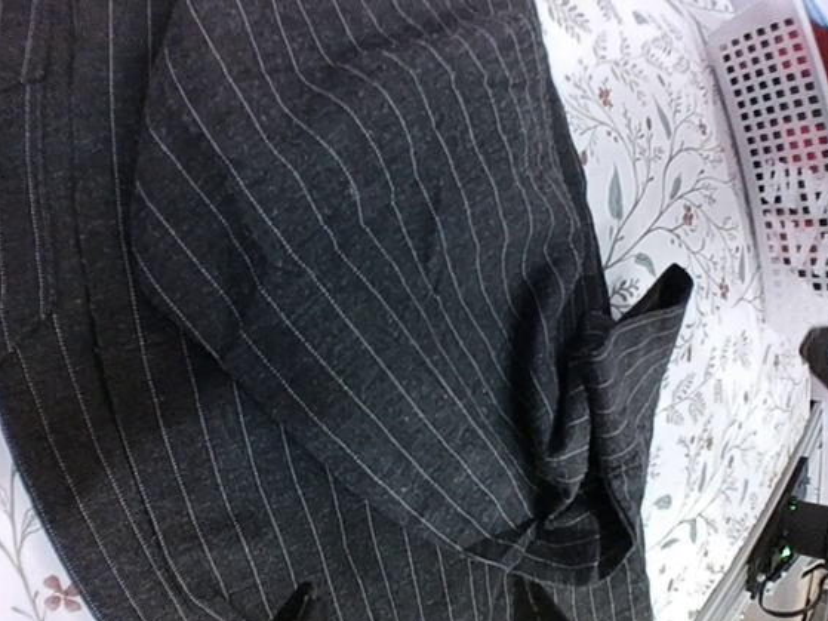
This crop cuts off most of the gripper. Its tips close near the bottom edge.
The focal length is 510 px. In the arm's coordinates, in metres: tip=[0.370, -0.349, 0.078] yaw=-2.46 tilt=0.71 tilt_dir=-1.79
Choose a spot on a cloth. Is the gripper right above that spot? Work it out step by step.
Cloth: at (299, 340)
Where the gripper would land: (297, 509)
Error right in the image ≈ -0.003 m
Error up in the image ≈ 0.054 m
Image right, in the arm's axes = (cos(yaw), sin(yaw)) = (cos(-2.46), sin(-2.46)) = (-0.777, -0.630)
Image up, in the arm's axes = (-sin(yaw), cos(yaw)) = (0.630, -0.777)
Move = error right × image right + error up × image up = -0.003 × (-0.777, -0.630) + 0.054 × (0.630, -0.777) = (0.036, -0.040) m
Goal = tip + move = (0.370, -0.349) + (0.036, -0.040) = (0.406, -0.389) m
Length of the move = √(0.036² + (-0.040)²) = 0.054 m
Lined up (within 0.02 m)? 0.054 ≥ 0.02, so no
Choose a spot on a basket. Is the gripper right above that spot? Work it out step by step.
Basket: at (765, 52)
Where the gripper would land: (297, 509)
Error right in the image ≈ 0.332 m
Error up in the image ≈ 0.274 m
Image right, in the arm's axes = (cos(yaw), sin(yaw)) = (cos(-2.46), sin(-2.46)) = (-0.777, -0.630)
Image up, in the arm's axes = (-sin(yaw), cos(yaw)) = (0.630, -0.777)
Move = error right × image right + error up × image up = 0.332 × (-0.777, -0.630) + 0.274 × (0.630, -0.777) = (-0.085, -0.422) m
Goal = tip + move = (0.370, -0.349) + (-0.085, -0.422) = (0.285, -0.771) m
Length of the move = √((-0.085)² + (-0.422)²) = 0.430 m
Lined up (within 0.02 m)? 0.430 ≥ 0.02, so no
